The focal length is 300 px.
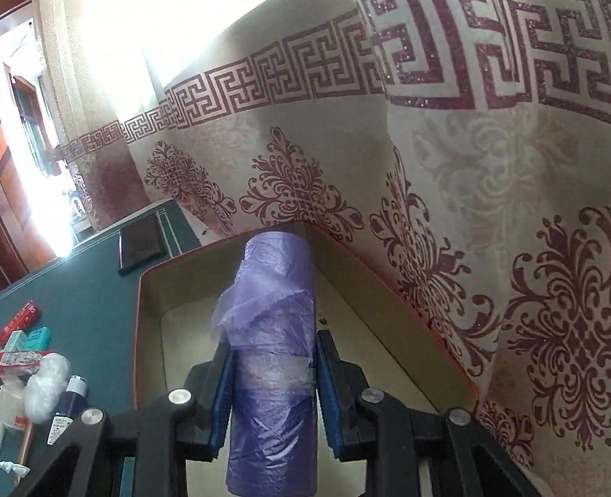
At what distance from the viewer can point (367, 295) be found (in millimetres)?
233

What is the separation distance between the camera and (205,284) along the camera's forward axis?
288 millimetres

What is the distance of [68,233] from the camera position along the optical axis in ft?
8.31

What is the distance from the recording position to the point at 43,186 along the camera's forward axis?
219.8cm

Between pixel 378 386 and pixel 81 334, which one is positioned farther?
pixel 81 334

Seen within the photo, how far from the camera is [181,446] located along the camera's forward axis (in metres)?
0.06

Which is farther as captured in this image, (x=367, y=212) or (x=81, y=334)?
(x=81, y=334)

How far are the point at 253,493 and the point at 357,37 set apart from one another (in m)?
0.20

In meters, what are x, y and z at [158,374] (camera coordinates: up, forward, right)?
(-0.100, 0.200, -0.115)

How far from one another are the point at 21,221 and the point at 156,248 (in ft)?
7.02

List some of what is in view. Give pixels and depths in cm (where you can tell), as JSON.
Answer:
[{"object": "patterned curtain", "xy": [522, 272]}, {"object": "open cardboard box", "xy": [145, 321], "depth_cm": 21.8}]

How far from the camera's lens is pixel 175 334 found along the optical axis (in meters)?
0.26

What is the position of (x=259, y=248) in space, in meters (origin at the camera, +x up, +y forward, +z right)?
(0.000, 0.132, -0.020)

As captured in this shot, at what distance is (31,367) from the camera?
0.20 metres

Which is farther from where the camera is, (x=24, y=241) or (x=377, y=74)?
(x=24, y=241)

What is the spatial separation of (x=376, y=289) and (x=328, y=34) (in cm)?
17.8

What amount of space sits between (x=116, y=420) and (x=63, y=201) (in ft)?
11.13

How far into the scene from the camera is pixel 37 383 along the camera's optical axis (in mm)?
167
